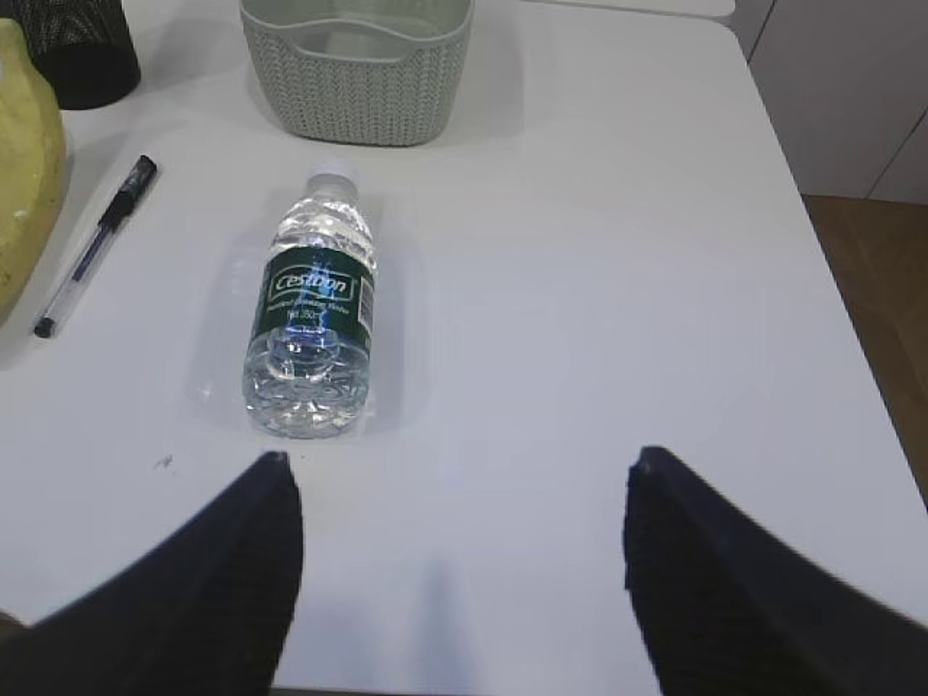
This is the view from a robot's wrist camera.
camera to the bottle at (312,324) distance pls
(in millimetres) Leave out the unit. 339
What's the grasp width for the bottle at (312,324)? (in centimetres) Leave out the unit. 5.7
